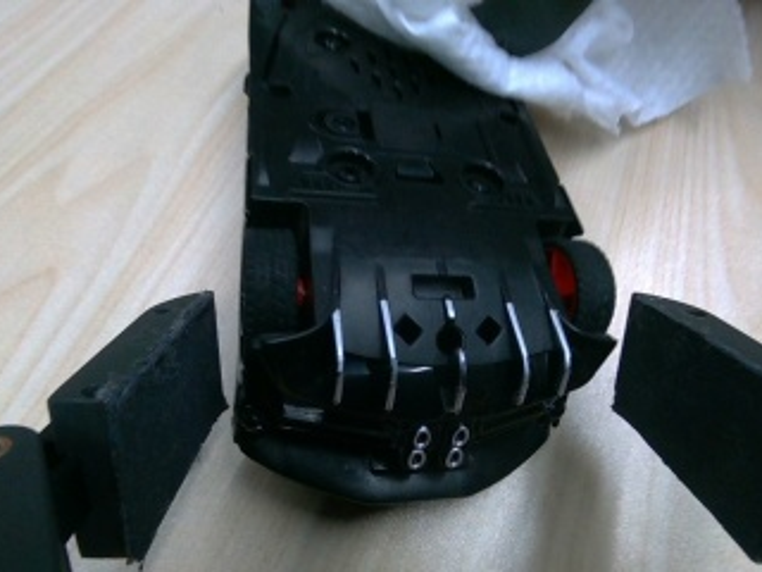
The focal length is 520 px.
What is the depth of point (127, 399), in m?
0.062
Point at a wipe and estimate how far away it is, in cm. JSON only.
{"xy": [646, 53], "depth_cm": 14.5}
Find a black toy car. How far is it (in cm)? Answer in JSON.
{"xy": [427, 294], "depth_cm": 7.6}
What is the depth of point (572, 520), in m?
0.103
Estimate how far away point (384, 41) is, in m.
0.111
